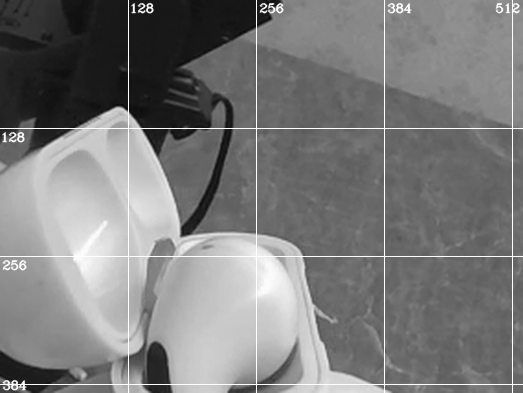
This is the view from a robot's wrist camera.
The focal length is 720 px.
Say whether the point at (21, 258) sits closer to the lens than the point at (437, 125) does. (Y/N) Y
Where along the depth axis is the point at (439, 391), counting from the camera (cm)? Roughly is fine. 45 centimetres
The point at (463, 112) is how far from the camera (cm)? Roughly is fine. 70 centimetres
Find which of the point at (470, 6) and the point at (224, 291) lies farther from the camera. The point at (470, 6)
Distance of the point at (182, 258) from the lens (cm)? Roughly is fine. 8 centimetres
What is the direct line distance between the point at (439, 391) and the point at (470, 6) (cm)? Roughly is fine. 41 centimetres
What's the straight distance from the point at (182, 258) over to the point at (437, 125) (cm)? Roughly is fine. 63 centimetres
